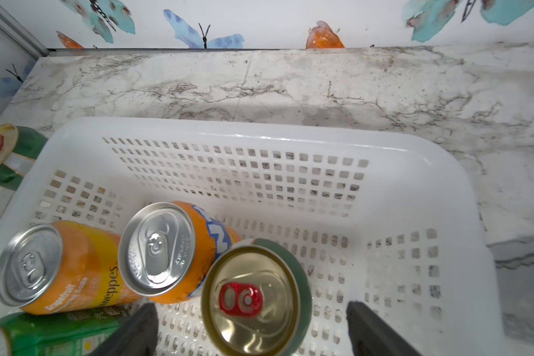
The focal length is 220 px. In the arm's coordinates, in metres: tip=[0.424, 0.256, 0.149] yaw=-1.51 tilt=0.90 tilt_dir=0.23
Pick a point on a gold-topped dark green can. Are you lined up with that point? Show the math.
Gold-topped dark green can: pixel (252, 337)
Spot straight below the gripper: (256, 314)
Error right in the image ≈ -0.003 m
Error up in the image ≈ -0.009 m
Image right, in the arm's axes = (cos(yaw), sin(yaw)) = (cos(-1.51), sin(-1.51)) = (0.061, -0.998)
Image up, in the arm's axes = (-sin(yaw), cos(yaw)) = (0.998, 0.061)
Move = error right · image right + error up · image up = -0.003 · (0.061, -0.998) + (-0.009) · (0.998, 0.061) = (-0.009, 0.002) m
Goal = tip + move = (0.424, 0.256) + (-0.009, 0.002) = (0.415, 0.258) m
Length of the move = √((-0.009)² + 0.002²) = 0.009 m
Lined up (within 0.02 m)? 0.009 < 0.02, so yes
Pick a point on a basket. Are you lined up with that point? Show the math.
Basket: pixel (236, 134)
Spot straight below the gripper: (256, 314)
Error right in the image ≈ -0.016 m
Error up in the image ≈ 0.117 m
Image right, in the arm's axes = (cos(yaw), sin(yaw)) = (cos(-1.51), sin(-1.51)) = (0.061, -0.998)
Image up, in the arm's axes = (-sin(yaw), cos(yaw)) = (0.998, 0.061)
Move = error right · image right + error up · image up = -0.016 · (0.061, -0.998) + 0.117 · (0.998, 0.061) = (0.116, 0.023) m
Goal = tip + move = (0.424, 0.256) + (0.116, 0.023) = (0.540, 0.279) m
Length of the move = √(0.116² + 0.023²) = 0.118 m
Lined up (within 0.02 m)? 0.118 ≥ 0.02, so no
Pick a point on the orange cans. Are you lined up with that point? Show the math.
Orange cans: pixel (155, 249)
Spot straight below the gripper: (256, 314)
Error right in the image ≈ -0.062 m
Error up in the image ≈ 0.033 m
Image right, in the arm's axes = (cos(yaw), sin(yaw)) = (cos(-1.51), sin(-1.51)) = (0.061, -0.998)
Image up, in the arm's axes = (-sin(yaw), cos(yaw)) = (0.998, 0.061)
Move = error right · image right + error up · image up = -0.062 · (0.061, -0.998) + 0.033 · (0.998, 0.061) = (0.029, 0.064) m
Goal = tip + move = (0.424, 0.256) + (0.029, 0.064) = (0.453, 0.320) m
Length of the move = √(0.029² + 0.064²) = 0.070 m
Lined up (within 0.02 m)? 0.070 ≥ 0.02, so no
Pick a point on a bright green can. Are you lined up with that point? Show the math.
Bright green can: pixel (33, 350)
Spot straight below the gripper: (256, 314)
Error right in the image ≈ -0.151 m
Error up in the image ≈ -0.023 m
Image right, in the arm's axes = (cos(yaw), sin(yaw)) = (cos(-1.51), sin(-1.51)) = (0.061, -0.998)
Image up, in the arm's axes = (-sin(yaw), cos(yaw)) = (0.998, 0.061)
Move = error right · image right + error up · image up = -0.151 · (0.061, -0.998) + (-0.023) · (0.998, 0.061) = (-0.032, 0.149) m
Goal = tip + move = (0.424, 0.256) + (-0.032, 0.149) = (0.392, 0.405) m
Length of the move = √((-0.032)² + 0.149²) = 0.152 m
Lined up (within 0.02 m)? 0.152 ≥ 0.02, so no
